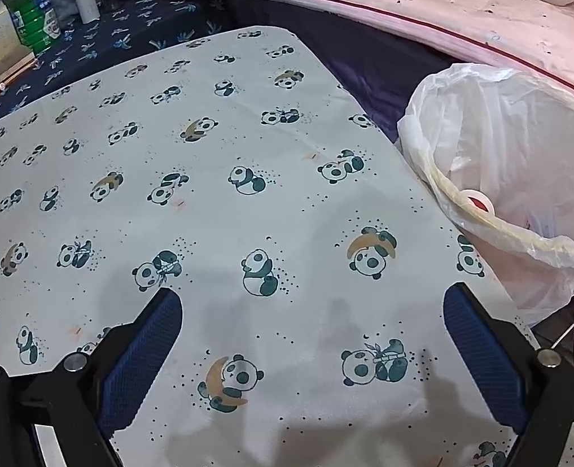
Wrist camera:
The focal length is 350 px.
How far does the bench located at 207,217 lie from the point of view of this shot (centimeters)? 24.4 cm
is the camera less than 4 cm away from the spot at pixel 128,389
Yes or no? no
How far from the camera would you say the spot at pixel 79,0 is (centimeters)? 69.8 cm
